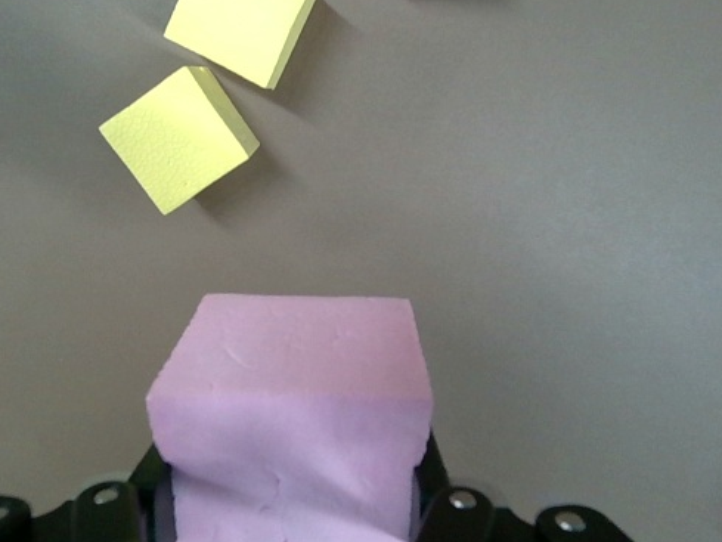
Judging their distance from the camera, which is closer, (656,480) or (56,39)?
(56,39)

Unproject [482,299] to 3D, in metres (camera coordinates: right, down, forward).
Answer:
(0.086, 0.020, 0.412)

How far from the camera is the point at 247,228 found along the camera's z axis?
387 mm

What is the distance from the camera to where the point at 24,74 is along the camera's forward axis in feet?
1.140

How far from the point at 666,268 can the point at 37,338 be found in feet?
1.484

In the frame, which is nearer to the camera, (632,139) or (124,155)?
(124,155)

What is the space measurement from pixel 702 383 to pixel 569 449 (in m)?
0.110

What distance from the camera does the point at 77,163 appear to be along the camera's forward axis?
1.203 ft

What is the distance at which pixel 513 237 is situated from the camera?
39.9cm

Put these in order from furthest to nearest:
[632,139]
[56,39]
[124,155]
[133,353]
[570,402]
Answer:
[570,402] > [133,353] > [632,139] > [56,39] > [124,155]

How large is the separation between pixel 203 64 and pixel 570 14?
0.234m

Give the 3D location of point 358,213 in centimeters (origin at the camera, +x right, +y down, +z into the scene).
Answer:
(-0.2, -3.9, 38.8)

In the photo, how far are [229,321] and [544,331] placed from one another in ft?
1.043

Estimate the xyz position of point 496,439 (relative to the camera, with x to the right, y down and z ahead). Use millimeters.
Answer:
(104, 129, 449)

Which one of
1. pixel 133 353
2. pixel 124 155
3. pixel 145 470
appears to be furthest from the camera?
pixel 133 353

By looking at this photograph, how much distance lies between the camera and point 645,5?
0.357 metres

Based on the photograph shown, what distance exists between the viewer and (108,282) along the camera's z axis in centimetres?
39.3

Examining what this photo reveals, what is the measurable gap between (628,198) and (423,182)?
142 mm

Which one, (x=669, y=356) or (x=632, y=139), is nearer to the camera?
(x=632, y=139)

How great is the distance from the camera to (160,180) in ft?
1.023

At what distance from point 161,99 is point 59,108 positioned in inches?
4.16

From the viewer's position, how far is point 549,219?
0.397m

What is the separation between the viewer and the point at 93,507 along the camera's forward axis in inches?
4.37
